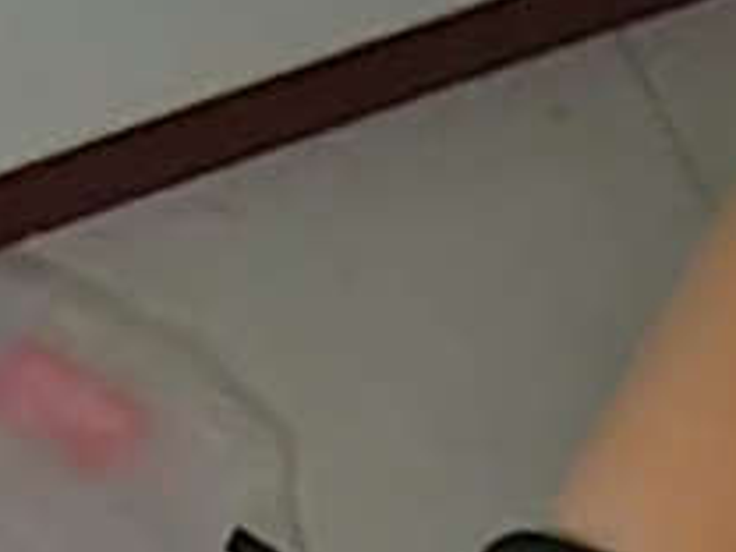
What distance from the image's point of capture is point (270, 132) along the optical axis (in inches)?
63.03

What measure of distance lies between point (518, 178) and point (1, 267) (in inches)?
14.13

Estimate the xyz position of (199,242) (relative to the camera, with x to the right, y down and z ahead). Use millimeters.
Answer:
(-116, -23, 1574)

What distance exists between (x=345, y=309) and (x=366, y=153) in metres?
0.109

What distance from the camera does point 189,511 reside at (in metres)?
1.481

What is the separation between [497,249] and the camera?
159.1cm

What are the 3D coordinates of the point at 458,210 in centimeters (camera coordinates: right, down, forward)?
(6.2, -4.5, 158.7)

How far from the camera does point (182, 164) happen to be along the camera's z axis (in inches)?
61.75

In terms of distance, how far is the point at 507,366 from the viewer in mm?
1589

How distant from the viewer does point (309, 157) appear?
5.223 ft

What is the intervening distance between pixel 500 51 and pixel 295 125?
16.7 centimetres

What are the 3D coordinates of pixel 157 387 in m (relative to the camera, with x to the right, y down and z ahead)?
(-0.142, 0.075, 1.532)

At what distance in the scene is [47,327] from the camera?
151.5 centimetres

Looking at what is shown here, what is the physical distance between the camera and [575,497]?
37.6 cm

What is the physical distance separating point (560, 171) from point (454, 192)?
7.4 cm

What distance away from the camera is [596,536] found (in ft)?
1.230

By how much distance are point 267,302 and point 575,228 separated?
0.218 meters
